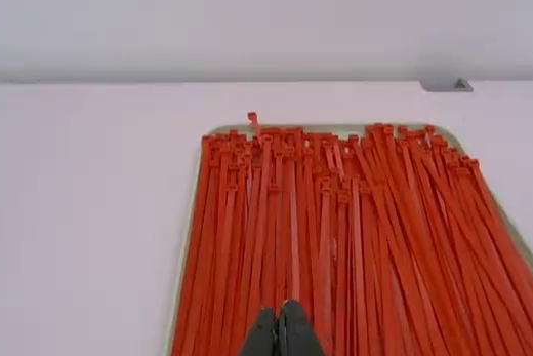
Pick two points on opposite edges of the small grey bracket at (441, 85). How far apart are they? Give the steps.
Real size ~ 6.3 cm
Edge pixels: (421, 85), (470, 85)
Size in pixels = 470 - 421 = 49 px
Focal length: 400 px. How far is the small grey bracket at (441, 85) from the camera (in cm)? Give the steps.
Depth = focal length * real size / size in pixels = 400 * 6.3 / 49 = 51.4 cm
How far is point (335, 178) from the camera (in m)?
0.367
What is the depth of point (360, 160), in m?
0.383
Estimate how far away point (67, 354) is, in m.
0.243
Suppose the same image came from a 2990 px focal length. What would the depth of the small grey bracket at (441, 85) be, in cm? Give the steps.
Depth = focal length * real size / size in pixels = 2990 * 6.3 / 49 = 384.4 cm
